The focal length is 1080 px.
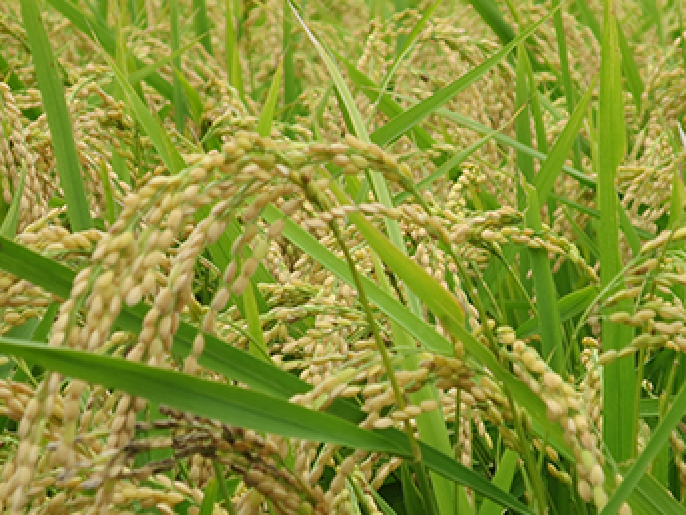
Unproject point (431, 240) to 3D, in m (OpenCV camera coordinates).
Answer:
(0.10, -0.02, 1.17)

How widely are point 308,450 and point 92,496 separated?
0.17m

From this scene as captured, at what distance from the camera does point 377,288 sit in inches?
41.5

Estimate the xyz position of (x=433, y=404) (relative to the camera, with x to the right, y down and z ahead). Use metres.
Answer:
(0.07, 0.11, 0.80)

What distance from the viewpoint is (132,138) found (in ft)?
5.44

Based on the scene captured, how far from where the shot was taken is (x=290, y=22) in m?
2.42

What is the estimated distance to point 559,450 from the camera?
0.93 metres

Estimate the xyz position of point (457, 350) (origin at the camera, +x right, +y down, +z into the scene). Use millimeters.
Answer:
(92, 74, 866)

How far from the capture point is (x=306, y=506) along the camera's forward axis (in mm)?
806

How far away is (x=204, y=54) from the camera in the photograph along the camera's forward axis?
3.11 meters

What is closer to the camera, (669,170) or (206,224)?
(206,224)

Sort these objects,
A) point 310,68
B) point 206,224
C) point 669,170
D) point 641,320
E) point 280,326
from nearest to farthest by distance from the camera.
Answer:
point 206,224
point 641,320
point 280,326
point 669,170
point 310,68

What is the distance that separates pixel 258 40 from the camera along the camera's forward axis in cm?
332

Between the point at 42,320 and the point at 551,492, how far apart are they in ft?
1.91

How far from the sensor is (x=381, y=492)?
137cm

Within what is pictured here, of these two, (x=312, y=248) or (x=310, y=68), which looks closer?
(x=312, y=248)

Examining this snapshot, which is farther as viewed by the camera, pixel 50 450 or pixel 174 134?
pixel 174 134

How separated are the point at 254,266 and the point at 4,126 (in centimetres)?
84

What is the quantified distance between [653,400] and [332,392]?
0.60 metres

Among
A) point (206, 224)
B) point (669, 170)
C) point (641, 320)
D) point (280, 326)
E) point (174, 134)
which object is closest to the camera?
point (206, 224)

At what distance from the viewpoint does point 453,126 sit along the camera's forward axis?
2.35 metres

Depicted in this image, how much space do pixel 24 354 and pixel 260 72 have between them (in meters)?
2.46

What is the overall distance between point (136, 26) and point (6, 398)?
2.30m
